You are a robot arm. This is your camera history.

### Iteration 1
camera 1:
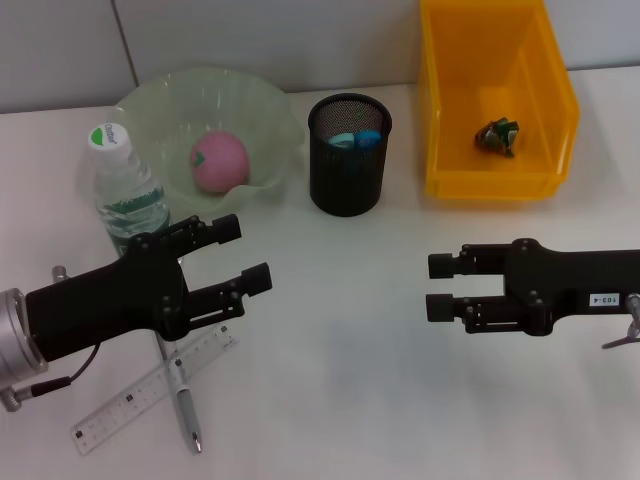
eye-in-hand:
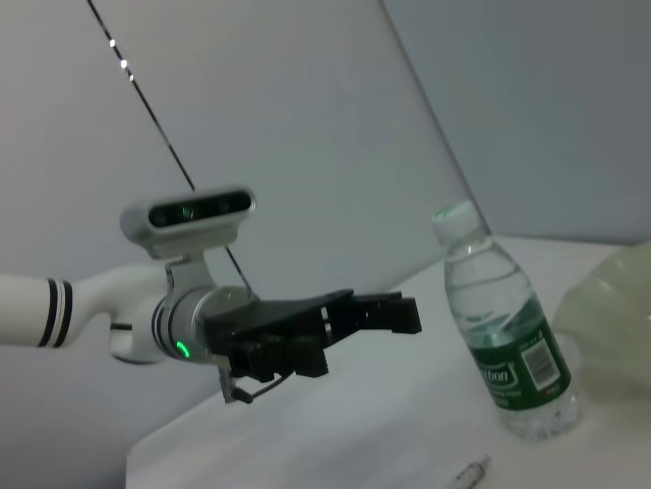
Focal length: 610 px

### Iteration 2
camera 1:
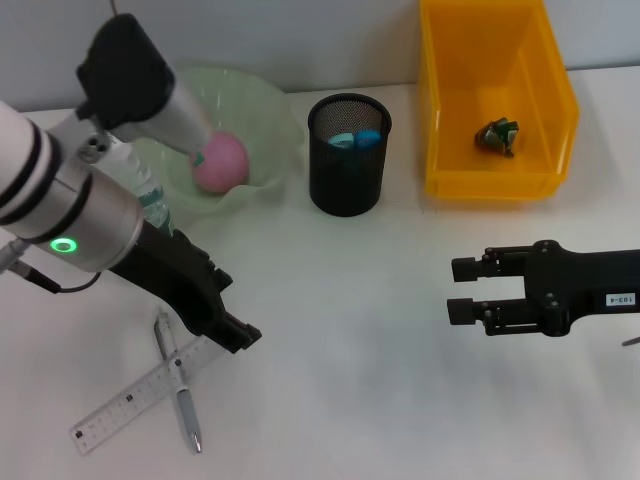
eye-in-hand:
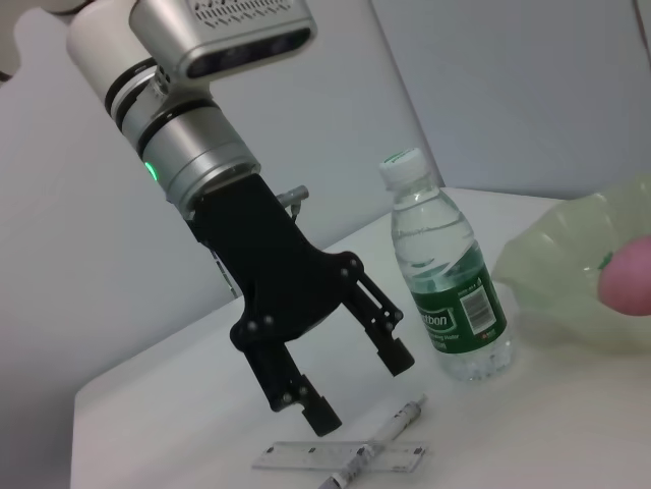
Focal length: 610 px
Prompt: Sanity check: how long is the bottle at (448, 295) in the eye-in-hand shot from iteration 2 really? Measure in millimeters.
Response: approximately 178 millimeters

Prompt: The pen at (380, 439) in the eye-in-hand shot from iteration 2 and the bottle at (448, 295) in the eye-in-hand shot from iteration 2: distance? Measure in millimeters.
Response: approximately 112 millimeters

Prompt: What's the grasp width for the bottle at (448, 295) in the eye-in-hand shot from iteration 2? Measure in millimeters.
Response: approximately 58 millimeters

